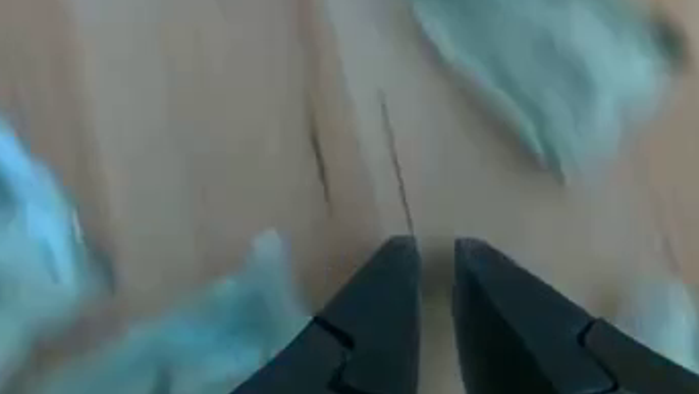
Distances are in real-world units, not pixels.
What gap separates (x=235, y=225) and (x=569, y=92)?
0.175 feet

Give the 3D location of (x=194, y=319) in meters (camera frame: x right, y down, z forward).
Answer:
(-0.022, 0.018, 0.099)

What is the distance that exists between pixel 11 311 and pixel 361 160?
0.056 m

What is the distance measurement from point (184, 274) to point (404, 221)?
3.3cm

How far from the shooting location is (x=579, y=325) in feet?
0.242

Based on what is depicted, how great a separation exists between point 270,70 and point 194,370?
45mm

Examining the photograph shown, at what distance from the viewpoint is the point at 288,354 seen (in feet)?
0.222

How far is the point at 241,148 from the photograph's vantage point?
0.100 meters

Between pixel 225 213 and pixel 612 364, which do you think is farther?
pixel 225 213

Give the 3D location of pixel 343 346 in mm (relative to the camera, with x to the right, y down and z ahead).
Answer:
(-1, 15, 69)

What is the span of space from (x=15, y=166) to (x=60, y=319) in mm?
24

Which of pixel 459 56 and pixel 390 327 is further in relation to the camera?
pixel 459 56

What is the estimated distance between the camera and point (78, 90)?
0.101 m

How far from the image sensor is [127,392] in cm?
9.9

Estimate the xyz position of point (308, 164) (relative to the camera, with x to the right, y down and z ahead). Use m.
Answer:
(-0.006, -0.005, 0.100)

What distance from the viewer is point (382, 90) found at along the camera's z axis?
3.94 inches

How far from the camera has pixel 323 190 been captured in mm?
99

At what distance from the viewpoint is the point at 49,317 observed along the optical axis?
0.331 feet

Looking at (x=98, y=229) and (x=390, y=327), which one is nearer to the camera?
(x=390, y=327)

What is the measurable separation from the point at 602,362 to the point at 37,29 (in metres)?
0.091

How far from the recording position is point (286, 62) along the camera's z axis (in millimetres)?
101
